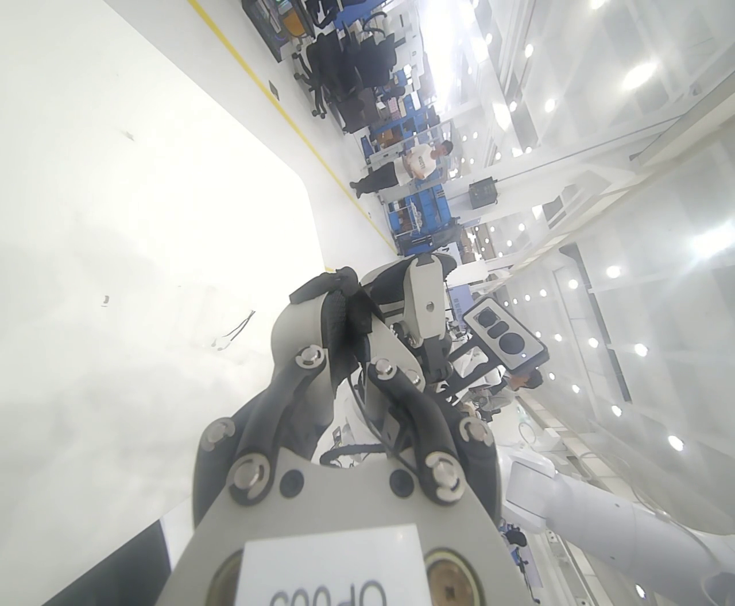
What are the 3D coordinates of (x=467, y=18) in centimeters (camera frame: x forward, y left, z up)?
(435.1, -193.5, 481.5)

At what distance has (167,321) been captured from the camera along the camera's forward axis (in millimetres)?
294

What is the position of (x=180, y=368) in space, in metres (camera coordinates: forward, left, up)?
(0.294, 0.199, -0.078)

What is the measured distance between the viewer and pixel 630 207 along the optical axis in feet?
13.59

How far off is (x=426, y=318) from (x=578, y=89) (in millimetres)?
6369

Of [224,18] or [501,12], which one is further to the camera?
[501,12]

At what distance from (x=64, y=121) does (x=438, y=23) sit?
5957 mm

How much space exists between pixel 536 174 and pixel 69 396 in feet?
20.46

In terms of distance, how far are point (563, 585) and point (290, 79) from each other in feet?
26.07

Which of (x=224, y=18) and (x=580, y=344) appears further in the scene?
(x=580, y=344)

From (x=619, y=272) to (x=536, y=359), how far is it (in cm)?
608.8

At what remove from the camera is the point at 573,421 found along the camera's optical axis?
218.30 inches

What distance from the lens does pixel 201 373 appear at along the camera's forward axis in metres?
0.32

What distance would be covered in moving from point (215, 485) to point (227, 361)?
12.84 inches

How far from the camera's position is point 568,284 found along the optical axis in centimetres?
544.8

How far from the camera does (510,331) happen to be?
0.21m

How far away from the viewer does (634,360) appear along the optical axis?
4286mm

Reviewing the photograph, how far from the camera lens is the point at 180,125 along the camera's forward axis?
37.2 cm

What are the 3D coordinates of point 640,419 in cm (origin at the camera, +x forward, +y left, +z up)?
(434.5, -488.0, -201.9)

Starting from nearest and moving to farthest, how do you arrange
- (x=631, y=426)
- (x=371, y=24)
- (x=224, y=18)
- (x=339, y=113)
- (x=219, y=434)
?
1. (x=219, y=434)
2. (x=224, y=18)
3. (x=371, y=24)
4. (x=339, y=113)
5. (x=631, y=426)

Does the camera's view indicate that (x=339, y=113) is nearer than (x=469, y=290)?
Yes

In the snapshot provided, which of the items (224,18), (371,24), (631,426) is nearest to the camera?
(224,18)

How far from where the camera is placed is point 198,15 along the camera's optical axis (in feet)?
4.97
